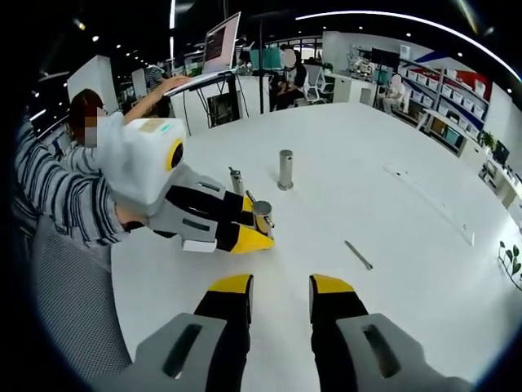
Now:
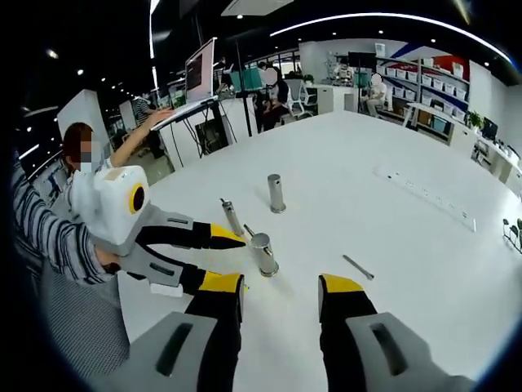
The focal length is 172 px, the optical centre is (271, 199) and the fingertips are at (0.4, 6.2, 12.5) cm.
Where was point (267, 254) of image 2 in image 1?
[267, 223]
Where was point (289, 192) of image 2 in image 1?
[298, 171]
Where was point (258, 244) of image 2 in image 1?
[259, 212]
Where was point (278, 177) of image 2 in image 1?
[290, 153]
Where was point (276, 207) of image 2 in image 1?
[284, 184]
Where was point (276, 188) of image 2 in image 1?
[287, 165]
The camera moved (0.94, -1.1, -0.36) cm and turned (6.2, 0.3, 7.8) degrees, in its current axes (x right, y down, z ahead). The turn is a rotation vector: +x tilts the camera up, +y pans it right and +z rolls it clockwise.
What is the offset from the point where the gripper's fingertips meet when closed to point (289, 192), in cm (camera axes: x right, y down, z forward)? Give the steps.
Same point in image 1: (298, 171)
Lens distortion: small
With the camera's turn undone = (298, 171) rotated by (-6.2, -0.3, -7.8) degrees = (294, 187)
Shift in x = 294 - 289 = 5 px, too small to triangulate
Estimated depth ≈ 33.3 cm
Right of the camera = (x - centre x) · depth / focal length = (289 - 271) · 33.3 / 172 = 3.5 cm
Down from the camera = (y - centre y) · depth / focal length = (192 - 199) · 33.3 / 172 = -1.4 cm
From the fingertips = (right, down, depth) - fingertips = (3.5, -1.4, 33.3) - (0.4, 6.2, 12.5) = (3.1, -7.6, 20.8) cm
Is that point where the fingertips would close? no
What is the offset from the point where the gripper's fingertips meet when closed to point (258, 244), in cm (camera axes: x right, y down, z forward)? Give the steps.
Same point in image 1: (259, 212)
Lens distortion: small
With the camera's turn undone = (259, 212) rotated by (-6.2, -0.3, -7.8) degrees = (261, 233)
Shift in y = 233 - 244 = -11 px
Pixels from centre = 233 - 199 = 34 px
Depth = (focal length · move down - pixels from centre · move ahead) / shift = (172 · (-1.1) - 34 · (-0.36)) / (-11) = (-189.2 - (-12.24)) / (-11) = -176.96 / (-11) = 16.1 cm
Right of the camera = (x - centre x) · depth / focal length = (258 - 271) · 16.1 / 172 = -1.2 cm
Down from the camera = (y - centre y) · depth / focal length = (244 - 199) · 16.1 / 172 = 4.2 cm
From the fingertips = (right, down, depth) - fingertips = (-1.2, 4.2, 16.1) - (0.4, 6.2, 12.5) = (-1.6, -2.0, 3.6) cm
Is that point where the fingertips would close? no
